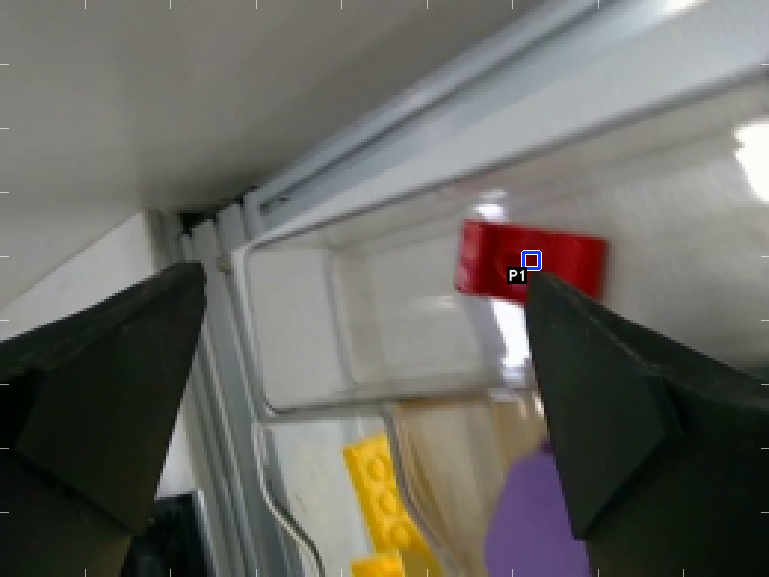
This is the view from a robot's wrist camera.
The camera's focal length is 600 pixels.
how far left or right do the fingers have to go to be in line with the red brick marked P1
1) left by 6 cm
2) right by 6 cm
2) right by 6 cm

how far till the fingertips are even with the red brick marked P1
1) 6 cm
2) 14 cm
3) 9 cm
1) 6 cm

